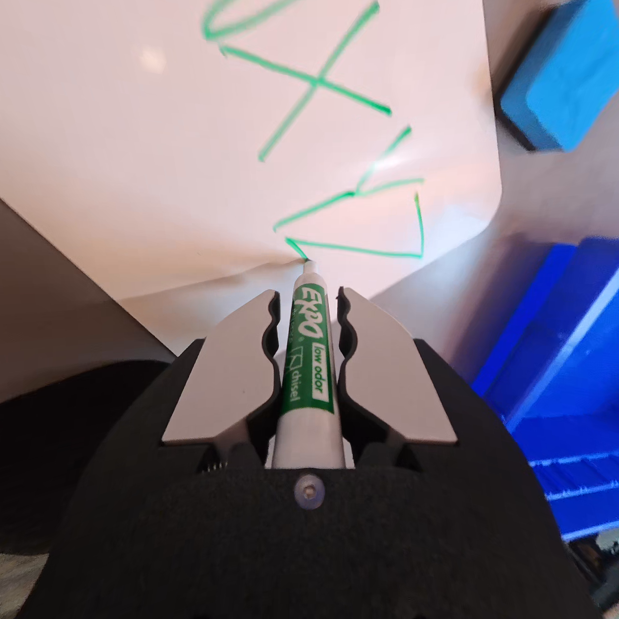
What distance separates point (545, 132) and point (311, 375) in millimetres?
180

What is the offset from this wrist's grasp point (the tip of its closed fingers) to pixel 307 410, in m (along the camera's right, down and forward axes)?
(0.000, 0.035, -0.075)

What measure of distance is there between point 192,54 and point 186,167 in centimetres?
4.2

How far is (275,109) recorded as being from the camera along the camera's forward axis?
0.121 meters

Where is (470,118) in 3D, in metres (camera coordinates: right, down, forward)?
(0.089, -0.105, 0.143)

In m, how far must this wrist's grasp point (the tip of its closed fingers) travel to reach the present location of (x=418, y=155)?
0.099

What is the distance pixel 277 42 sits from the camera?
11.1cm

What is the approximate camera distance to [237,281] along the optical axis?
0.153m

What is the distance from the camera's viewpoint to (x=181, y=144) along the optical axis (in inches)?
4.68

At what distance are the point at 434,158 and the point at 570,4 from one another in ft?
0.258

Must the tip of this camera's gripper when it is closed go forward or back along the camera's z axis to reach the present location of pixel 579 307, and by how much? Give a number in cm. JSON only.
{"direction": "forward", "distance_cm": 2.2}

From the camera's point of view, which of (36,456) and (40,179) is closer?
(40,179)

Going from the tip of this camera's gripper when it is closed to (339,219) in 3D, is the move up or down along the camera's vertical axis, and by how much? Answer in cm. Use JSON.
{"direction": "up", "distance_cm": 4.4}

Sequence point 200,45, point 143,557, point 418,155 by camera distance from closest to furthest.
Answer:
point 143,557
point 200,45
point 418,155

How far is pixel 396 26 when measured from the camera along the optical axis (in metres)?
0.118

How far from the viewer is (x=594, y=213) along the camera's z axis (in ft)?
0.637

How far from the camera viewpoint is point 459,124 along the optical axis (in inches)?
5.63

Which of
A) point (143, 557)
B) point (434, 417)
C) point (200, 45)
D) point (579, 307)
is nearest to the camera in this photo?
point (143, 557)

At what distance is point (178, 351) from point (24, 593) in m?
2.434

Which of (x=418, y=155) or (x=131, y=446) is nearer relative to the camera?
(x=131, y=446)

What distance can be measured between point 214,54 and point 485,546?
0.570 ft

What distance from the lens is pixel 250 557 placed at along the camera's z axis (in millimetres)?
42

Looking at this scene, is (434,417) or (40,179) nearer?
(434,417)

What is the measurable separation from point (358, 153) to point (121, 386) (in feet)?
0.618

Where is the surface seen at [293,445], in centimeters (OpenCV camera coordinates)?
(-0.4, 3.3, 6.4)

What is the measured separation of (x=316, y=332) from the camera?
0.096m

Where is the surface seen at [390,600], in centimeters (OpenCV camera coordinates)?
(1.2, 4.2, 3.8)
